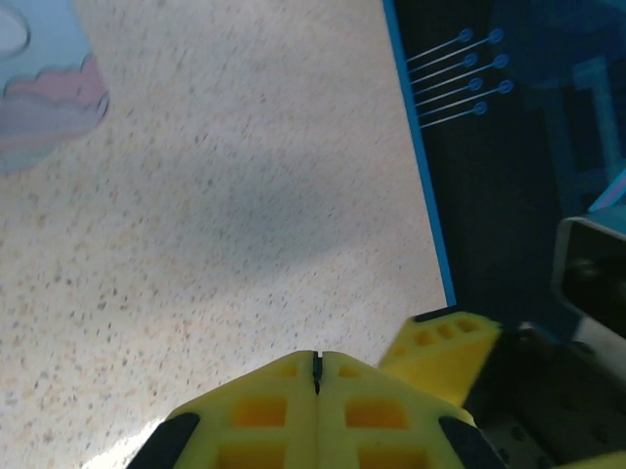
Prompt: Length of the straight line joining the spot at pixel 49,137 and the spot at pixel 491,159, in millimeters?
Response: 580 millimeters

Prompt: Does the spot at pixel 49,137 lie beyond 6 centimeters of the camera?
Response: yes

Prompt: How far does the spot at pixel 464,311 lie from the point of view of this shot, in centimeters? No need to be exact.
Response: 19 centimeters

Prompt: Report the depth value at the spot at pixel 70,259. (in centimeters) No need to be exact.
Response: 20 centimeters

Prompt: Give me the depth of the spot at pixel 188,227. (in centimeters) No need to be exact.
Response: 26 centimeters

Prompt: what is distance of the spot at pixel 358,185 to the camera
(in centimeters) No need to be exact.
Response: 44 centimeters

